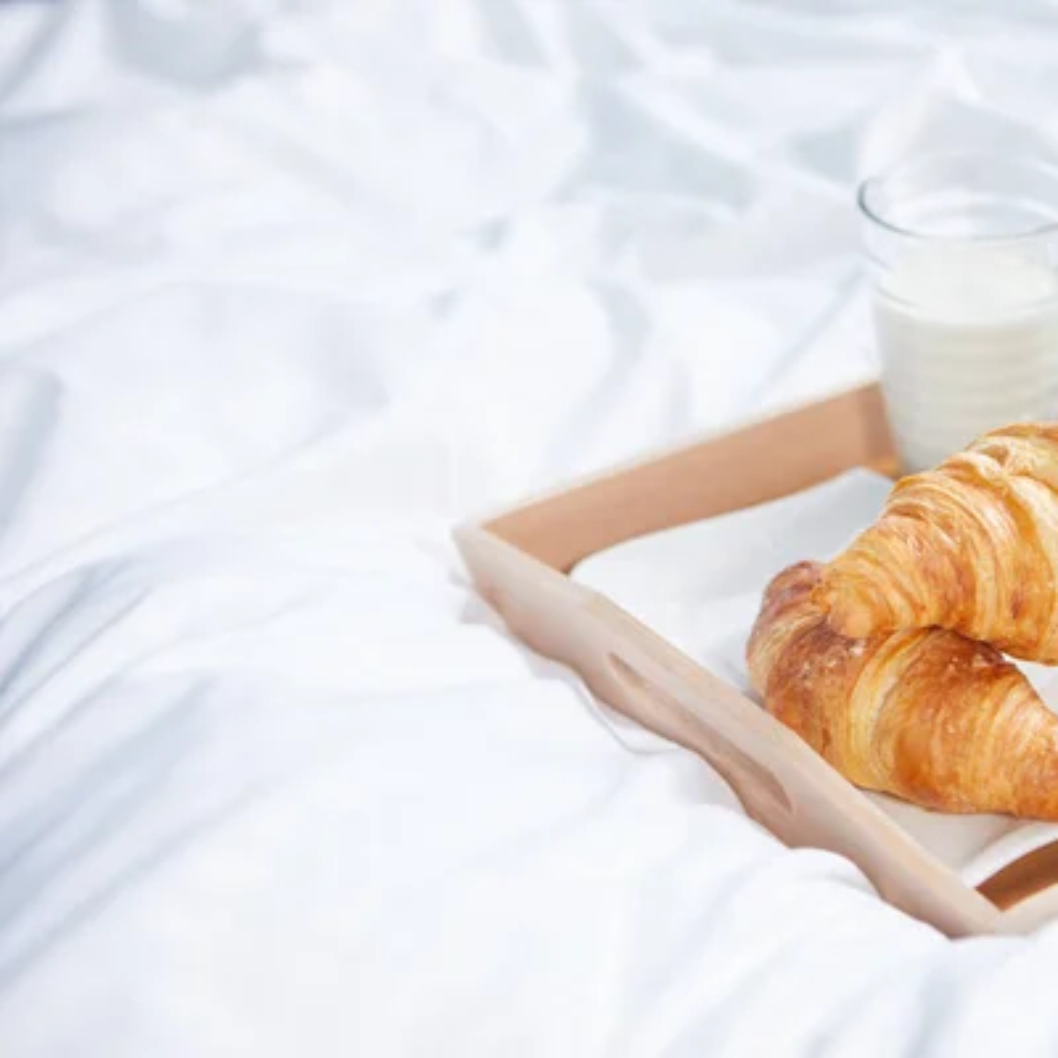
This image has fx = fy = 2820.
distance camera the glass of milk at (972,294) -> Looks like 96.2 cm.
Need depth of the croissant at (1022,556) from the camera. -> About 80.5 cm.
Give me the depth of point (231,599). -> 87.9 cm, roughly.
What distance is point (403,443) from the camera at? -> Looks like 103.0 cm.
